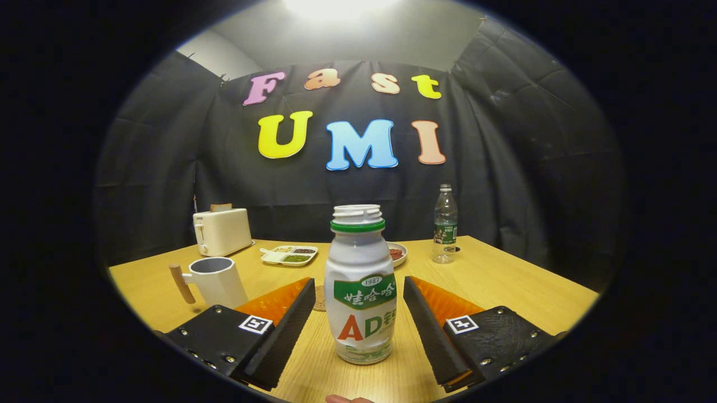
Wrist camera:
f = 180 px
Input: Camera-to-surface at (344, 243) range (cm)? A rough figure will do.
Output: 12
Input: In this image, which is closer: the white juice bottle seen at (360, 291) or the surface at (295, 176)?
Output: white juice bottle seen at (360, 291)
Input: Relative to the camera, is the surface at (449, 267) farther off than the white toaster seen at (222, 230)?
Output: No.
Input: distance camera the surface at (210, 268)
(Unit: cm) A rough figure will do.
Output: 19
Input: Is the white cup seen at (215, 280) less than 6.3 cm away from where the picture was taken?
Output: No.
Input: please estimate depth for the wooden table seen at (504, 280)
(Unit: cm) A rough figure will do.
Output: 25
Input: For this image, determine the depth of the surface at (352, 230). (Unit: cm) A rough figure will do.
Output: 11
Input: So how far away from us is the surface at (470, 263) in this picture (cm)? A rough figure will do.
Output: 37
